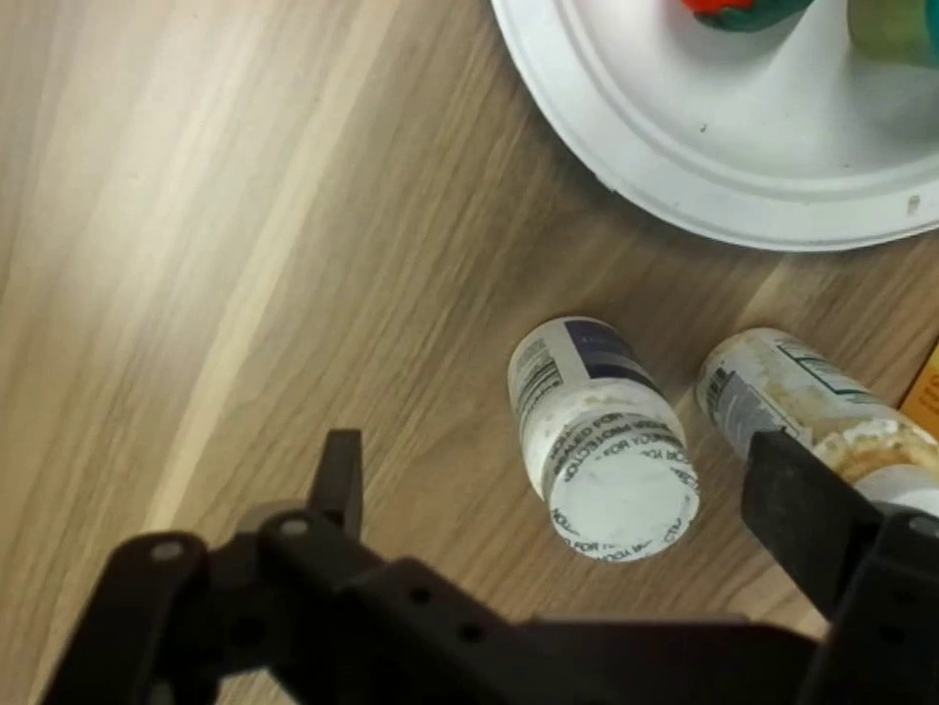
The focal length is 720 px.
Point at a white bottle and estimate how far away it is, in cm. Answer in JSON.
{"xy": [606, 461], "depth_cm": 18.4}
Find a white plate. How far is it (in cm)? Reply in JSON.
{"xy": [789, 145], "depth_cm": 22.8}
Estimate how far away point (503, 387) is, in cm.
26.7
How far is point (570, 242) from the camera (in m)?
0.246
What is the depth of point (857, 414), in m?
0.194
